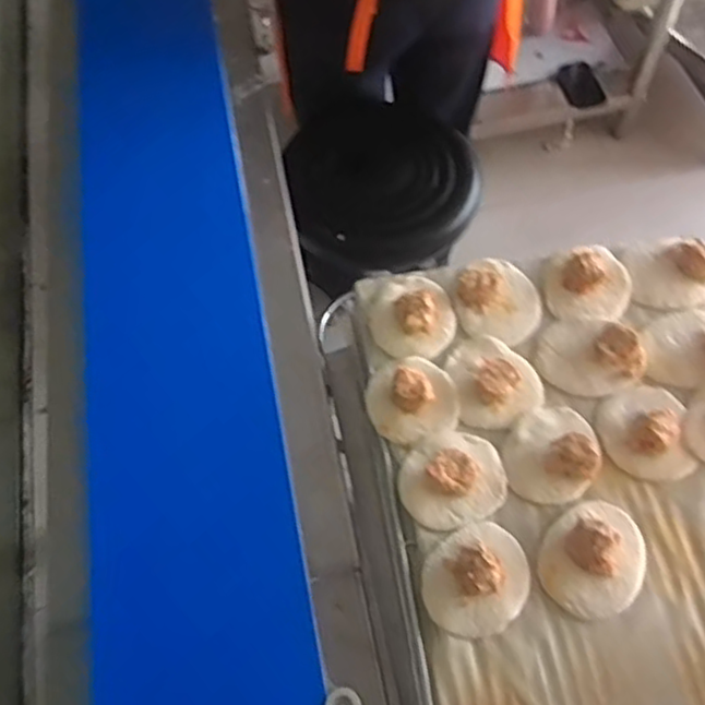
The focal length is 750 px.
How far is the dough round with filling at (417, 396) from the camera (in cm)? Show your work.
Edges: (364, 400), (459, 400)
True span: about 9.5 cm
Span in the image = 459 - 364 = 95 px
Depth = focal length * true span / span in the image = 750 * 9.5 / 95 = 75.0 cm
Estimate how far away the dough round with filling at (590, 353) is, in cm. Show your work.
Edges: (533, 358), (646, 358)
True span: about 11.6 cm
Span in the image = 646 - 533 = 113 px
Depth = focal length * true span / span in the image = 750 * 11.6 / 113 = 77.0 cm
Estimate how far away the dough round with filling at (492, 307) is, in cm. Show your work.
Edges: (453, 302), (542, 302)
True span: about 9.6 cm
Span in the image = 542 - 453 = 89 px
Depth = focal length * true span / span in the image = 750 * 9.6 / 89 = 80.9 cm
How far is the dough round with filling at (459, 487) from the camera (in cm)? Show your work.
Edges: (396, 481), (507, 481)
True span: about 10.4 cm
Span in the image = 507 - 396 = 111 px
Depth = focal length * true span / span in the image = 750 * 10.4 / 111 = 70.3 cm
